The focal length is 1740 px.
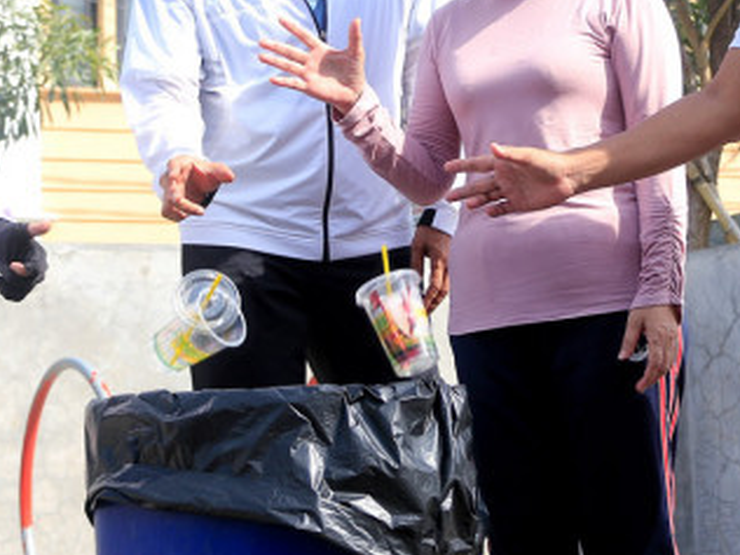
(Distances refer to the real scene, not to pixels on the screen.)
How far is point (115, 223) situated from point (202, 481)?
20.0 meters

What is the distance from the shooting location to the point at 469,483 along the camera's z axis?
10.4 ft

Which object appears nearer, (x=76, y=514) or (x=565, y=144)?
(x=565, y=144)

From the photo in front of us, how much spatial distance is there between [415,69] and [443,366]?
3.11 meters

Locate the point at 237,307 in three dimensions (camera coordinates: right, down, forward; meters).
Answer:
(-0.27, 0.06, 3.57)

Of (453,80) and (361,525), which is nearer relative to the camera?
(361,525)

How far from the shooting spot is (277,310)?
12.1 ft

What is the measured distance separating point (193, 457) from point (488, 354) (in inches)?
31.2

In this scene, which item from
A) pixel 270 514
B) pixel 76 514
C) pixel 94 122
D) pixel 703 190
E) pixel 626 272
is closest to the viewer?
pixel 270 514

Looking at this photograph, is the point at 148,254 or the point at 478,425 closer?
the point at 478,425

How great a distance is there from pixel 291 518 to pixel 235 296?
75cm

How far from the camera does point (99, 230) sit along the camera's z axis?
22.5m

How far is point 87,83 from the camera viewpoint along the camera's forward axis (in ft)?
64.3

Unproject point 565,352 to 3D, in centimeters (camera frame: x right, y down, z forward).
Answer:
(39, 15, 349)

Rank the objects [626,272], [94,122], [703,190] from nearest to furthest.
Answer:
[626,272] → [703,190] → [94,122]

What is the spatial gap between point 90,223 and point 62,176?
0.70 metres

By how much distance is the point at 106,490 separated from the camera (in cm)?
318

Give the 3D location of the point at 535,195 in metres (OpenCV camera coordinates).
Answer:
(0.30, -0.15, 3.16)

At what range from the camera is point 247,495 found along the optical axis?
2953 mm

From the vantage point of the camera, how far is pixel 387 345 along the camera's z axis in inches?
140

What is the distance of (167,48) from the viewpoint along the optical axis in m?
3.76

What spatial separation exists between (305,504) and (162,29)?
1290 millimetres

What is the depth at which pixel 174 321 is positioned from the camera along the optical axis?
11.7 ft
